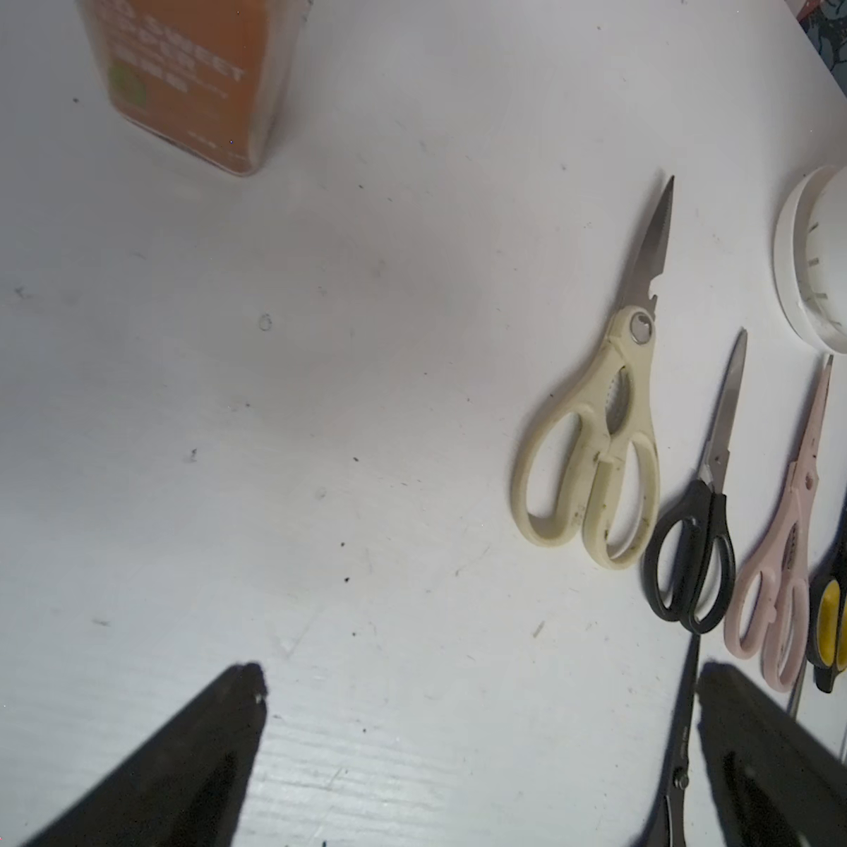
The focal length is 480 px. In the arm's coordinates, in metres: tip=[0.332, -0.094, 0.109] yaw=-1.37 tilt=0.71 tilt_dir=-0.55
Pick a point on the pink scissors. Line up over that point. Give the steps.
Pink scissors: at (775, 569)
Going straight down, the gripper lands at: (353, 565)
Gap right in the image ~ 0.259 m
Gap up in the image ~ -0.034 m
Image right, in the arm's axes = (cos(yaw), sin(yaw)) = (cos(-1.37), sin(-1.37)) = (0.199, -0.980)
Image up, in the arm's axes = (-sin(yaw), cos(yaw)) = (0.980, 0.199)
Move = gap right * image right + gap up * image up = 0.259 * (0.199, -0.980) + (-0.034) * (0.980, 0.199) = (0.018, -0.261) m
New position = tip + move = (0.332, -0.094) + (0.018, -0.261) = (0.350, -0.355) m
Length of the move = sqrt(0.018**2 + (-0.261)**2) = 0.262 m
Lined up to begin with (within 0.02 m)? 0.262 >= 0.02, so no
